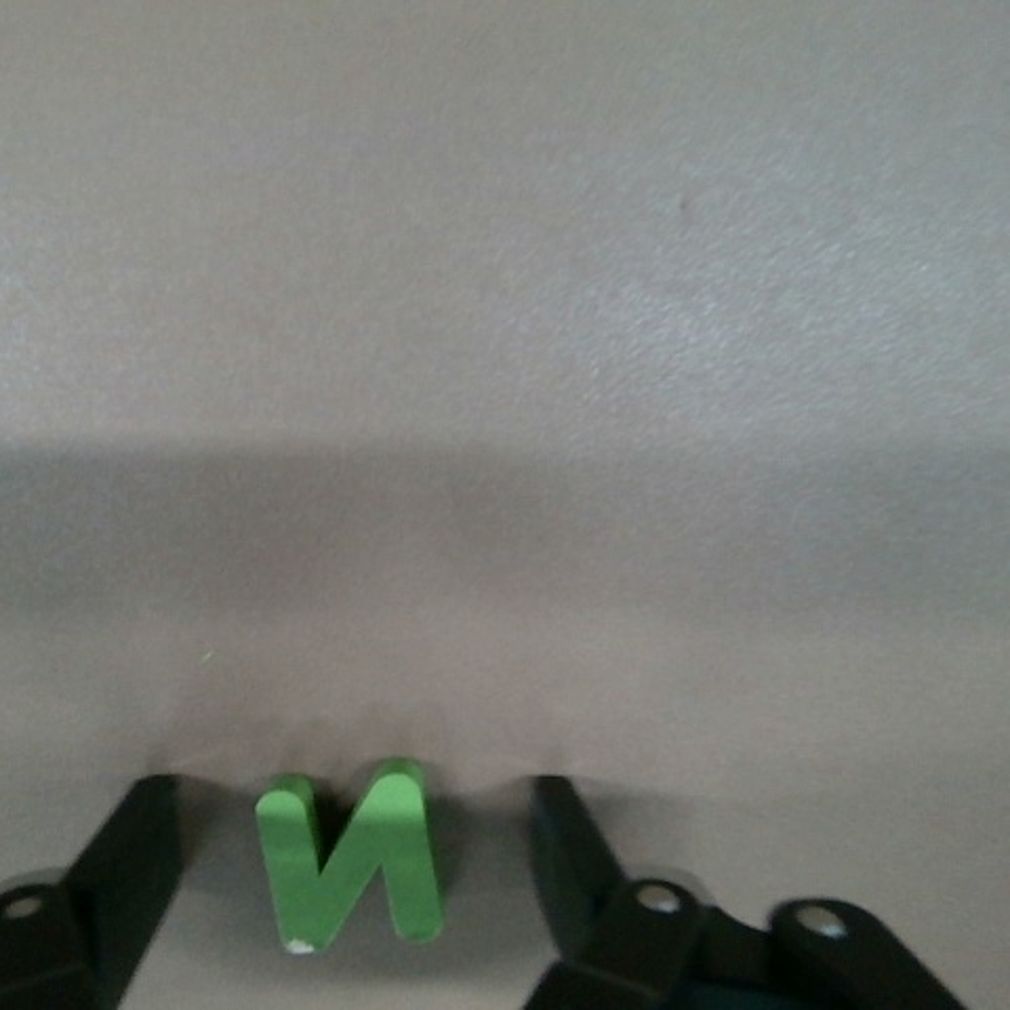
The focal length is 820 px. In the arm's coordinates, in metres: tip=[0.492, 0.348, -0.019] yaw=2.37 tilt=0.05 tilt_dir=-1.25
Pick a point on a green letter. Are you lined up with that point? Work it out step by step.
Green letter: at (316, 889)
Where the gripper would land: (355, 804)
Offset right in the image ≈ -0.005 m
Offset up in the image ≈ -0.005 m
Image right, in the arm's axes = (cos(yaw), sin(yaw)) = (cos(2.37), sin(2.37)) = (-0.717, 0.697)
Image up, in the arm's axes = (-sin(yaw), cos(yaw)) = (-0.697, -0.717)
Move = offset right * image right + offset up * image up = -0.005 * (-0.717, 0.697) + (-0.005) * (-0.697, -0.717) = (0.007, 0.000) m
Goal = tip + move = (0.492, 0.348) + (0.007, 0.000) = (0.499, 0.348) m
Length of the move = sqrt(0.007^2 + 0.000^2) = 0.007 m
Lined up (within 0.02 m)? 0.007 < 0.02, so yes
